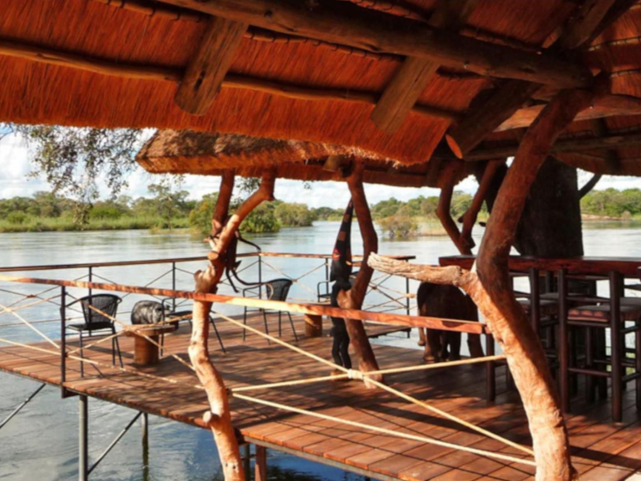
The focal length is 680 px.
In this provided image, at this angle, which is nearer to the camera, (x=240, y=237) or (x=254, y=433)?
(x=254, y=433)

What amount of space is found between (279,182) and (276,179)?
4.42 ft

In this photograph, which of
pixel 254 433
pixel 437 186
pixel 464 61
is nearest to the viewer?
pixel 464 61

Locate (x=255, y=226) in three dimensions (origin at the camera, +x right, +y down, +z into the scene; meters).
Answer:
(-2.11, -0.44, 22.22)

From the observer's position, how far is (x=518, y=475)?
350 cm

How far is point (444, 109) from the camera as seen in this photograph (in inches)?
151

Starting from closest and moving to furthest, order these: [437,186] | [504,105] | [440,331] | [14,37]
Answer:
[14,37] → [504,105] → [440,331] → [437,186]

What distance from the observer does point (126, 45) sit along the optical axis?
2742mm

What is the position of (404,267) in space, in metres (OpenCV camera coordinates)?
(0.39, 0.12, 3.15)

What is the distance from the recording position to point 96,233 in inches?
1139

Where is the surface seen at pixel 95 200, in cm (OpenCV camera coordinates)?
(-375, -67, 1136)

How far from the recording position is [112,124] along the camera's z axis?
3.03m

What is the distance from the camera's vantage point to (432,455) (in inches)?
151

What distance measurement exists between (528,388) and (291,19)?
1.81m

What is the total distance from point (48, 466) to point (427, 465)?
26.0 feet

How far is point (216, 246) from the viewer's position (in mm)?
5419

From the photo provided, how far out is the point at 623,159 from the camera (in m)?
6.58

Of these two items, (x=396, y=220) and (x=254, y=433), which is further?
(x=396, y=220)

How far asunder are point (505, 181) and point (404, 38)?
88 centimetres

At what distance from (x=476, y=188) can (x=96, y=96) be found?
552cm

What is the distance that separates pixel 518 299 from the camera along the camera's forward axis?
5.14 metres

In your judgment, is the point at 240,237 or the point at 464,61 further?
the point at 240,237

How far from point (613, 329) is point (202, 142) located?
3.72 metres
